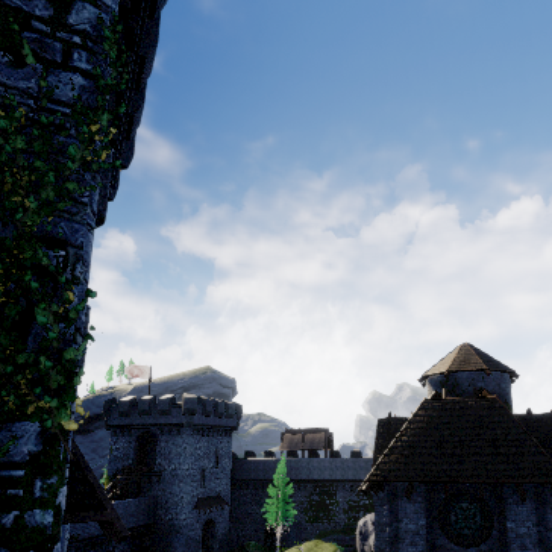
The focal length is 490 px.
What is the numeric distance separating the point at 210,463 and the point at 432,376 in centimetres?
3319

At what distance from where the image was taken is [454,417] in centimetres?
1800

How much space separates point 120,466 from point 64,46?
53038 mm

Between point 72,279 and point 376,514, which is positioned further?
point 376,514

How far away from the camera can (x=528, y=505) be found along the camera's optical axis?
1485cm

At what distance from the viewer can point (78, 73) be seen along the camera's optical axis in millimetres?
8042

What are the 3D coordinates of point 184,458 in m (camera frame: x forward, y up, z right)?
(50.54, -19.47, -9.26)

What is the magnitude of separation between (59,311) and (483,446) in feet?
50.8

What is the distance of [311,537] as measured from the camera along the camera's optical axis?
55519 mm

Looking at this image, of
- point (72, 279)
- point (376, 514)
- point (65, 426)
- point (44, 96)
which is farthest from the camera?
point (376, 514)

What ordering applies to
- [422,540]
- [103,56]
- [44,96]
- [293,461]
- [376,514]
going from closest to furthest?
[44,96]
[103,56]
[422,540]
[376,514]
[293,461]

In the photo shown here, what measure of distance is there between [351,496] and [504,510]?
144 ft

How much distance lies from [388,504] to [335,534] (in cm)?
3824

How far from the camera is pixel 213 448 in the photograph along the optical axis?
5522 centimetres

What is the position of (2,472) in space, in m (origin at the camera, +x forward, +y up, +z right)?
(5.99, -2.38, -3.17)

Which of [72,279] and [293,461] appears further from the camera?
[293,461]

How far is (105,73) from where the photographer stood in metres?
8.44

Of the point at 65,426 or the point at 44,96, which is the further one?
the point at 44,96

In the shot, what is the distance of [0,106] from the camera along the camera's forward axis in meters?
7.47

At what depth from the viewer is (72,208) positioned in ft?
24.2

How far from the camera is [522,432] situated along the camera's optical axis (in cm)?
1642

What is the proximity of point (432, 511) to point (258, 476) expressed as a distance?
48059mm

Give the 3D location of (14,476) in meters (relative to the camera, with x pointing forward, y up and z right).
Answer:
(6.01, -2.45, -3.05)
